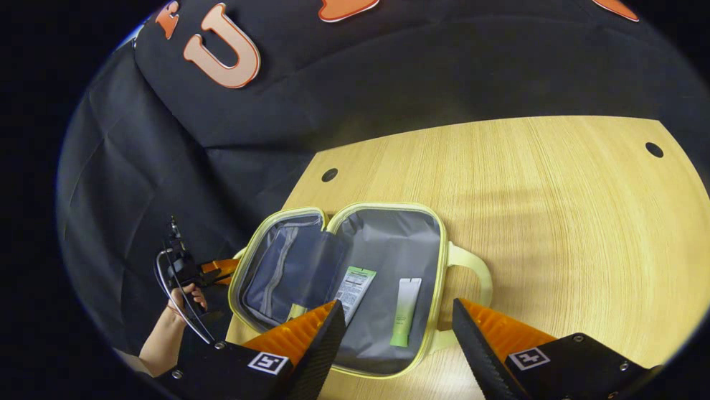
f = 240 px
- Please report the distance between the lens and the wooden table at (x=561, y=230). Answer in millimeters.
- 244 millimeters
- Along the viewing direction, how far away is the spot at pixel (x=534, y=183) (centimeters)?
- 31.7 centimeters
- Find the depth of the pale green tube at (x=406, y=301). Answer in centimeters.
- 29.1 centimeters
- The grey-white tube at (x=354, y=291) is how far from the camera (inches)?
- 13.4 inches
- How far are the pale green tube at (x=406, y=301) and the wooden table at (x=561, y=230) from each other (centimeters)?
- 27.0 centimeters
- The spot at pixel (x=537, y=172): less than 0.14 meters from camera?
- no
